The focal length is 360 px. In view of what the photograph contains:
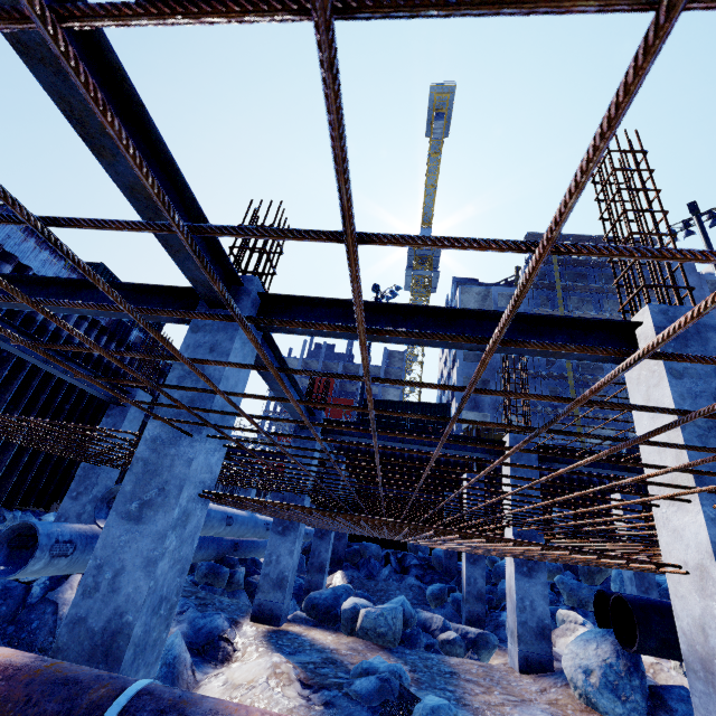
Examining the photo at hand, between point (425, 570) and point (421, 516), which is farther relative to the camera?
point (425, 570)

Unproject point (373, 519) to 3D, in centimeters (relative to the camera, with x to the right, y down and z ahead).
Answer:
(14, 154, 340)

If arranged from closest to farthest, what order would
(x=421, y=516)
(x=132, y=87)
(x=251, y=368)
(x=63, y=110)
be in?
(x=251, y=368) → (x=63, y=110) → (x=132, y=87) → (x=421, y=516)

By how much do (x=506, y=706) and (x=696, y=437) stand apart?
4.31 m

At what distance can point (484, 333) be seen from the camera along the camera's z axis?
412 centimetres

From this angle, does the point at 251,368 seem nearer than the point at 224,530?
Yes

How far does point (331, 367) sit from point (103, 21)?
2780 inches

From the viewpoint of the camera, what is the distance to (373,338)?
14.1ft

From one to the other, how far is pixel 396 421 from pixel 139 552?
2043 cm

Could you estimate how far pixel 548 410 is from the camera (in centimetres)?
3522

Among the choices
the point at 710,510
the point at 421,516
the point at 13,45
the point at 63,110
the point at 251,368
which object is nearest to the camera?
the point at 251,368

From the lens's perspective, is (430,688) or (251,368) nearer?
(251,368)

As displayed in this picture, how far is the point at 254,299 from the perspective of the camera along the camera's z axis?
14.4 feet

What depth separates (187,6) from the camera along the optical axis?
0.56m

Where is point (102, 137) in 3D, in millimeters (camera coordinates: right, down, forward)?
(-1739, -1503, 2436)

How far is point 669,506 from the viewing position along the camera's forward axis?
3.26 metres

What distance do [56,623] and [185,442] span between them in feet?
16.4

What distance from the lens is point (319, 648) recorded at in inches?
234

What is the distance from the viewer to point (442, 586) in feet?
41.2

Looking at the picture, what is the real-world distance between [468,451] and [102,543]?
23.0 ft

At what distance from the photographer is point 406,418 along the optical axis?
21672 mm

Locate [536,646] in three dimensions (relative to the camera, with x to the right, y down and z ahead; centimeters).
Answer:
(322, 520, 646)

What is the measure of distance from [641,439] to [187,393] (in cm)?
375
